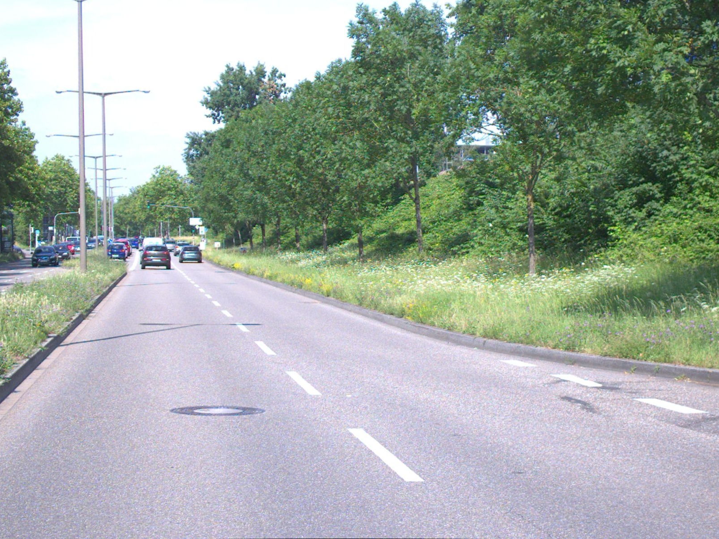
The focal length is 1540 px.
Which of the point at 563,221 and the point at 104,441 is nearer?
the point at 104,441

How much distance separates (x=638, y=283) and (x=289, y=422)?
17.9 metres

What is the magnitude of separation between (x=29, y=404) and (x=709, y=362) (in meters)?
8.14

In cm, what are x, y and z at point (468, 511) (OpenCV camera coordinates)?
(60, 133, 849)

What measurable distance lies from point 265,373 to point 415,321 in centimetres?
1153

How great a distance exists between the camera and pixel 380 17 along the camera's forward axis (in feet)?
169

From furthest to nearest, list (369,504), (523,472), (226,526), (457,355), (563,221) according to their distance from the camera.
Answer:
(563,221) → (457,355) → (523,472) → (369,504) → (226,526)

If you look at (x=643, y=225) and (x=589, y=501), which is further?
(x=643, y=225)

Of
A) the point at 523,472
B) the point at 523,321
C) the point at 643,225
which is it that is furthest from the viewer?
the point at 643,225

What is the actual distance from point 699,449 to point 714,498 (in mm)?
2369

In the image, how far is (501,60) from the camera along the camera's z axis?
36439 millimetres

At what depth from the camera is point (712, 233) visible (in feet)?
104

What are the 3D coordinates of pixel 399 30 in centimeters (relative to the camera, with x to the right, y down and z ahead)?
(129, -770, 4995)

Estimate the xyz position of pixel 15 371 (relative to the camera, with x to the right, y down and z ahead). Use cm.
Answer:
(-345, 102, 1538)

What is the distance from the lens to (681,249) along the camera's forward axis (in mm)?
33555

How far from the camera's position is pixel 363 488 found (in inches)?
366

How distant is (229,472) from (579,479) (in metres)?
2.21

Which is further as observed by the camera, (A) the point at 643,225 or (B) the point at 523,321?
(A) the point at 643,225

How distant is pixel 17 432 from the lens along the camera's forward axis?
39.0ft

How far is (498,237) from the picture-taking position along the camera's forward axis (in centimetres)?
5330

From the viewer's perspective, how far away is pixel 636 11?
20.9 m

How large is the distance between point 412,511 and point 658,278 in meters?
23.1

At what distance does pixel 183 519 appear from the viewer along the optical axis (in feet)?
26.9
